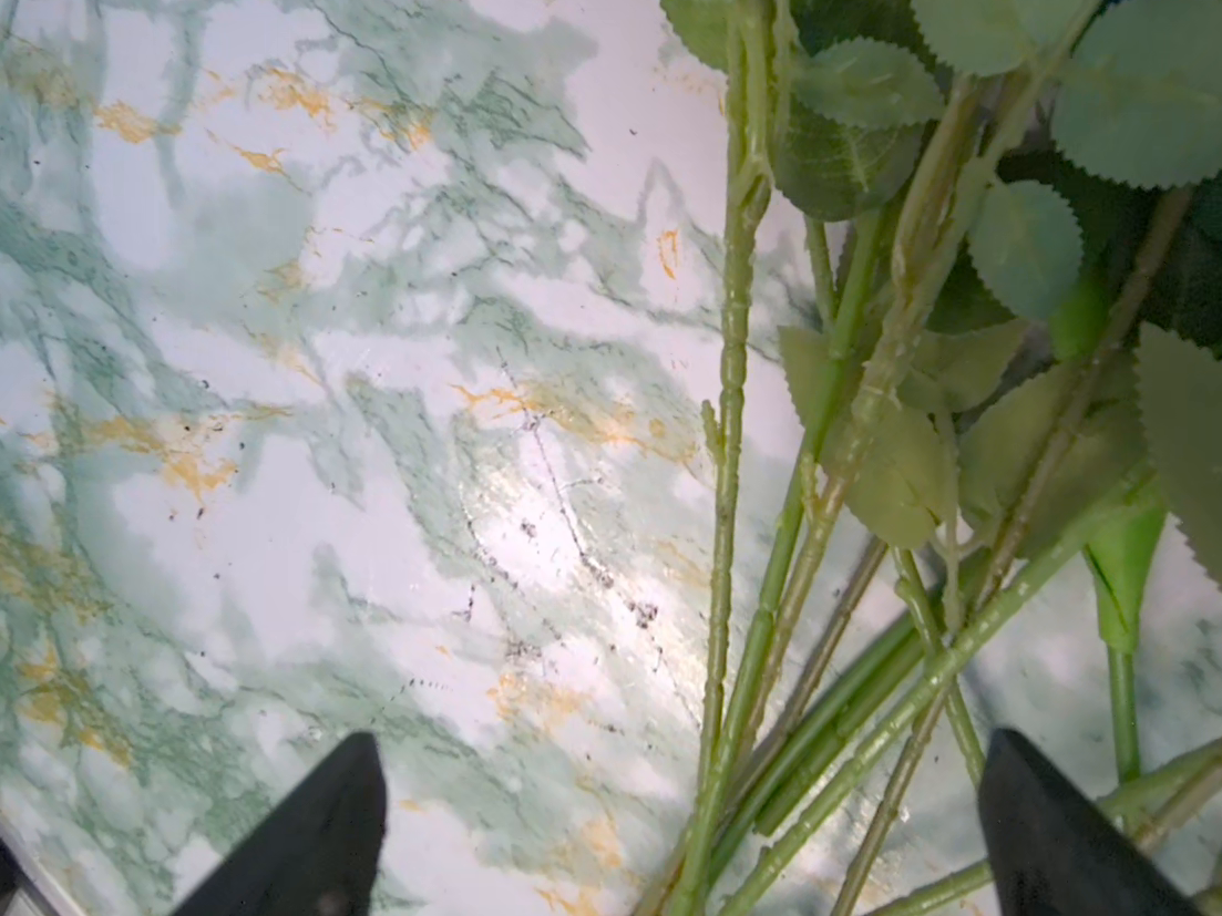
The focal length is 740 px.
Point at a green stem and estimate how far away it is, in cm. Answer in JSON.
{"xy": [1119, 657], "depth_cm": 17.3}
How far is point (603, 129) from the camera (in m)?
0.201
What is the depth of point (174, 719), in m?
0.253
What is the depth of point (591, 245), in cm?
20.4
